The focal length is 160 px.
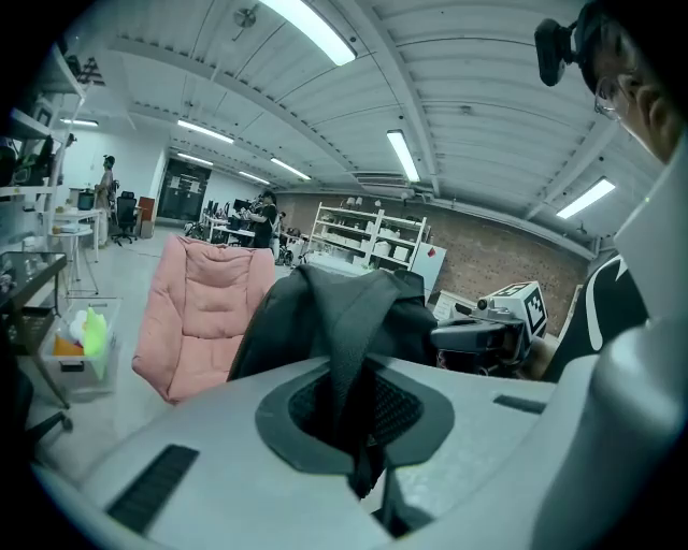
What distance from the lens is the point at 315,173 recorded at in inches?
175.64

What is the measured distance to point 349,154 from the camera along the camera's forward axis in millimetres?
3074

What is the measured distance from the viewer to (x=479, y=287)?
2938 millimetres

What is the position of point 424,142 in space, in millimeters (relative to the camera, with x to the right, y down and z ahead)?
(1083, -1828, 1751)

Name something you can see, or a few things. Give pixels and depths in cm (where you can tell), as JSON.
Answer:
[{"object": "backpack", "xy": [321, 321]}, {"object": "pink seat", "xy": [204, 313], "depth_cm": 70.4}]

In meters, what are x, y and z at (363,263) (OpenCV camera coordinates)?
(0.425, -0.237, 3.798)

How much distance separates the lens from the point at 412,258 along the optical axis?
3.166 meters

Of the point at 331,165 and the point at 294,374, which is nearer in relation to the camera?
the point at 294,374

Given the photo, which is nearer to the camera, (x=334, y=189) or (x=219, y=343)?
(x=219, y=343)

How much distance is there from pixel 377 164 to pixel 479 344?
13.118 feet

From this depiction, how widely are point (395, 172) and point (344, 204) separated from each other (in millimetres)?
1652

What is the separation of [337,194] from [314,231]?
4.408 feet

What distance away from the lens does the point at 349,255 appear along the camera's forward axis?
4.091 metres

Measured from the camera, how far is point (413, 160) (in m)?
2.069

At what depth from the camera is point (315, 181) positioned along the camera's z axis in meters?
4.949

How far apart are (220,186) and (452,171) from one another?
7.199 m

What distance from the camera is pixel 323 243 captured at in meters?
4.545

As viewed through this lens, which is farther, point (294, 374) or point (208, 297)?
point (208, 297)
